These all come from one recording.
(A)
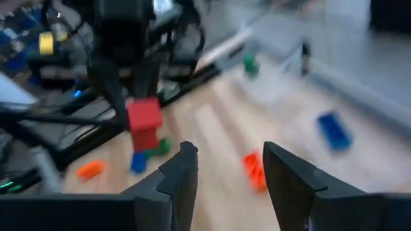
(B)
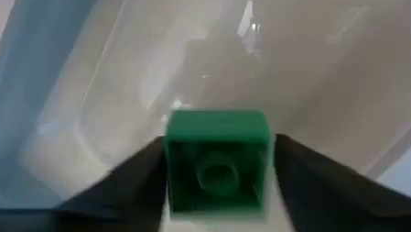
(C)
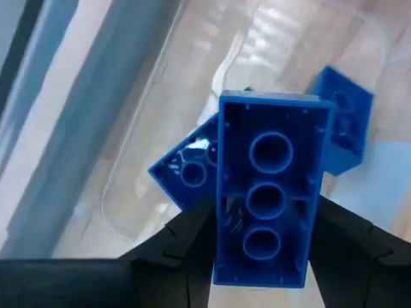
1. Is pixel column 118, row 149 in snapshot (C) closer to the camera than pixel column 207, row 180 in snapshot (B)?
Nope
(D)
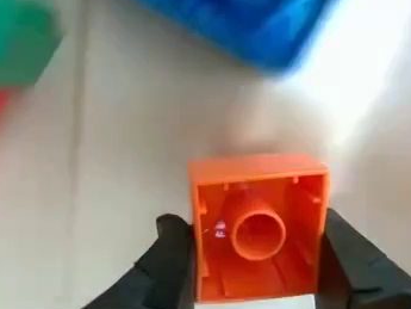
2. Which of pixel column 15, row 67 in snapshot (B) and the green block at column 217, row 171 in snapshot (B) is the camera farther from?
Pixel column 15, row 67 in snapshot (B)
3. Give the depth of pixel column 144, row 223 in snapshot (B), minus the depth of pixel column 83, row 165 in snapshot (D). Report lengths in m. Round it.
-0.06 m
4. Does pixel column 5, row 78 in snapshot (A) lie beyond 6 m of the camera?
Nope
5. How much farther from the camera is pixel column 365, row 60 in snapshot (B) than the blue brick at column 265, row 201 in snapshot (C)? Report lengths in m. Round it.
0.02 m
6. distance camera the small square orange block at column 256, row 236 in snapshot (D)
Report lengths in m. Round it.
0.09 m
